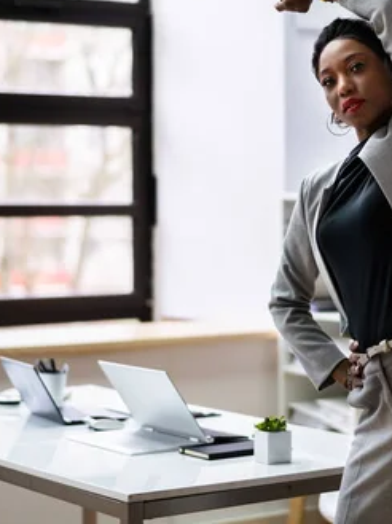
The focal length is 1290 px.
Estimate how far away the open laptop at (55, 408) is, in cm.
322.7
